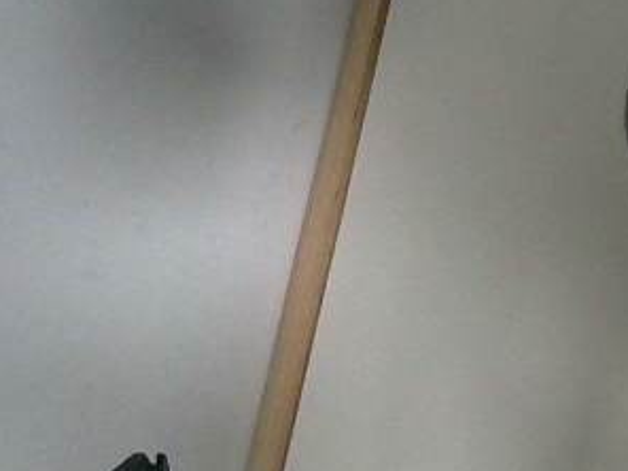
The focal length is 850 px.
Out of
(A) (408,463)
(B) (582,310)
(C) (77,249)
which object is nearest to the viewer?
(B) (582,310)

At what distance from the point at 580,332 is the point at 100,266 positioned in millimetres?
112

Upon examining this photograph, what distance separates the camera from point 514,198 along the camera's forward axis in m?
0.170

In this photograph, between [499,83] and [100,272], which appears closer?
[499,83]

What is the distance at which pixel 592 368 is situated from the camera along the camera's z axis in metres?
0.143

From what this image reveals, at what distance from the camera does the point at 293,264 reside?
0.752 feet

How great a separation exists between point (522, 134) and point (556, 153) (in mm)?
11

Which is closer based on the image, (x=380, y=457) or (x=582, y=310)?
(x=582, y=310)

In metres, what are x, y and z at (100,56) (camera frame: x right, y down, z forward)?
(-0.048, -0.041, 0.201)

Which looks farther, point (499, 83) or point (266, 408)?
point (266, 408)

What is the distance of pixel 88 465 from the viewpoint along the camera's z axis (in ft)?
0.670

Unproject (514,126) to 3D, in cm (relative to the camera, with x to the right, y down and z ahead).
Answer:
(4.2, -2.3, 17.5)

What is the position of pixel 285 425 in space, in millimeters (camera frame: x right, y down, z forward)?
(-7, 49, 216)

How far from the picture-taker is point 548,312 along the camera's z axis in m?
0.155

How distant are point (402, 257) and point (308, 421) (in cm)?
4.8

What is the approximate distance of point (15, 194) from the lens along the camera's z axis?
0.631 ft

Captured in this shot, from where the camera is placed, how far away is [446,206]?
18.6 cm

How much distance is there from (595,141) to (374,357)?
72 millimetres

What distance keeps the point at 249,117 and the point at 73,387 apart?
0.080 metres

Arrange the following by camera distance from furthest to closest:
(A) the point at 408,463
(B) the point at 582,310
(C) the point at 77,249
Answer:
(C) the point at 77,249 > (A) the point at 408,463 > (B) the point at 582,310

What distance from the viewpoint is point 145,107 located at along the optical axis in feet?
0.681

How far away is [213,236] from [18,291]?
49mm

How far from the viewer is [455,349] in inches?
6.82
